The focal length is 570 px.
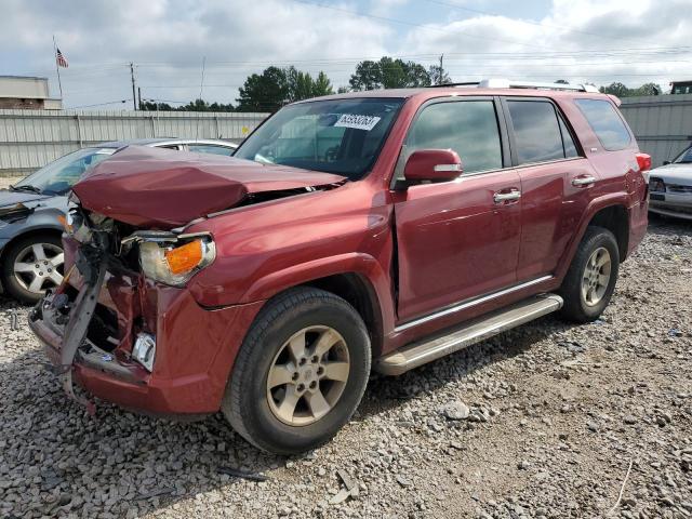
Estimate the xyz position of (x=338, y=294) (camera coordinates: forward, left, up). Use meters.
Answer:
(3.21, 0.04, -0.20)

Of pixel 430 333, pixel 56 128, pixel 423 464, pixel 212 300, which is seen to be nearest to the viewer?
pixel 212 300

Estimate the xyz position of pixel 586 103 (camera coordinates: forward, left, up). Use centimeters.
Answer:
(491, -208, 135)

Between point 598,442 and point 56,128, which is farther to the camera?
point 56,128

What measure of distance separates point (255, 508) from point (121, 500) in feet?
2.09

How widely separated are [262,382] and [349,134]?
1650mm

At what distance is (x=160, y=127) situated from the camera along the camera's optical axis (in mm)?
24375

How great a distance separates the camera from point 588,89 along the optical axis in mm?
5211

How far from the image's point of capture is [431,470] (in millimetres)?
2957

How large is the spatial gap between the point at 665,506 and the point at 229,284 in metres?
2.29

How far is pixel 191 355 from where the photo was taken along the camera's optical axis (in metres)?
2.55

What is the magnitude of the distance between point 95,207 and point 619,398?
337 centimetres

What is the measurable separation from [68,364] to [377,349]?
1.62 m

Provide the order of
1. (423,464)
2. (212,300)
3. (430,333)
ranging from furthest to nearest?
(430,333)
(423,464)
(212,300)

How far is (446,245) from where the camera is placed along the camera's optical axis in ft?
11.4

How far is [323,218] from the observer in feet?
9.46

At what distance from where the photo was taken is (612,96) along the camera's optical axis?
5387 mm

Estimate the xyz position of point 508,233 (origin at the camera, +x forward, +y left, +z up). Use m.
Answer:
(3.87, -1.11, 0.18)

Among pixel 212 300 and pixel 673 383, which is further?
pixel 673 383

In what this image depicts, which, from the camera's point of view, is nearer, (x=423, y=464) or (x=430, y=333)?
(x=423, y=464)

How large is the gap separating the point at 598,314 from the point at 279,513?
3.57 metres

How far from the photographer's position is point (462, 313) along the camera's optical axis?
371cm

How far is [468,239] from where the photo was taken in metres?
3.60
